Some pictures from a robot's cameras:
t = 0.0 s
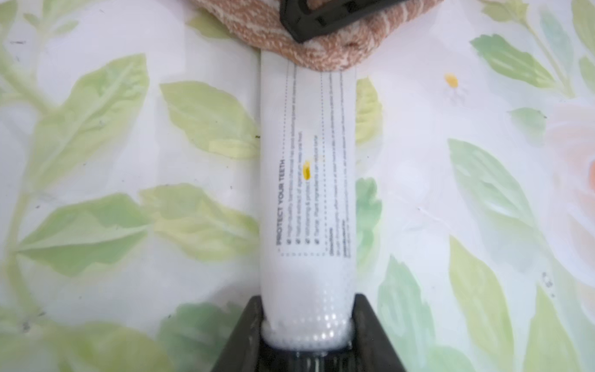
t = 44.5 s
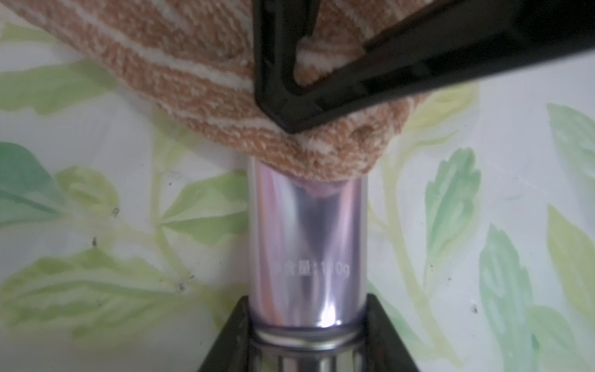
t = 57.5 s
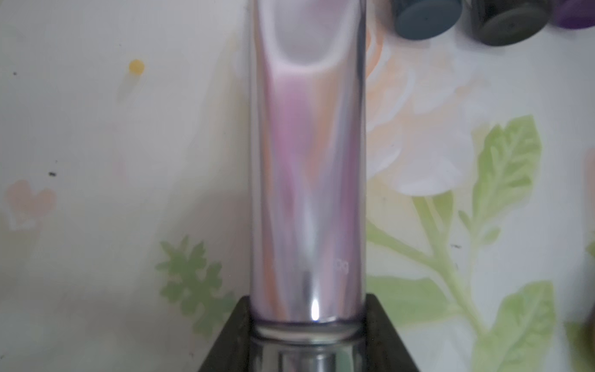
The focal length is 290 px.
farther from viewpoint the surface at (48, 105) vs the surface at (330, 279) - The surface at (48, 105)
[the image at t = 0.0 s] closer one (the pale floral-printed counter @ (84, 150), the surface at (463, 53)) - The pale floral-printed counter @ (84, 150)
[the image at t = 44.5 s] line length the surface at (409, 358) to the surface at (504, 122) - 104 millimeters
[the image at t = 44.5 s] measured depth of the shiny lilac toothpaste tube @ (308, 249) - 83 millimeters
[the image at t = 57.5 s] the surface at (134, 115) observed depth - 113 millimeters
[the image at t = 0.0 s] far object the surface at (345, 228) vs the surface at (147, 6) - The surface at (147, 6)
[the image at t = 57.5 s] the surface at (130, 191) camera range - 111 millimeters
